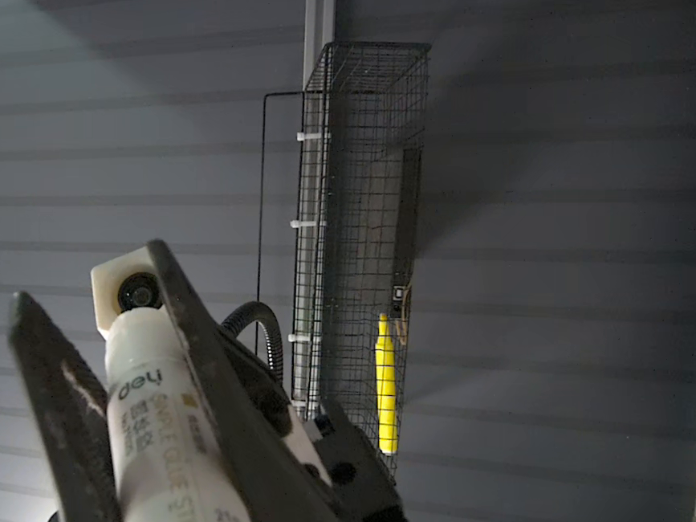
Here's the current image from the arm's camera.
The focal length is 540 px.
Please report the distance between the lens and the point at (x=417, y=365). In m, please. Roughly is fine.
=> 0.65
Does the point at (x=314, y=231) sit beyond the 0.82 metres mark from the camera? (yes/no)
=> No.
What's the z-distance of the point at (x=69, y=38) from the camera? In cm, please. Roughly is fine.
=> 66
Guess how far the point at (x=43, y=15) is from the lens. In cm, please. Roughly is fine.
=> 66
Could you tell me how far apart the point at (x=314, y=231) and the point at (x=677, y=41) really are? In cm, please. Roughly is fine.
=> 38
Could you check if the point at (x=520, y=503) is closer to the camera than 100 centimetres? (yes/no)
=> Yes.
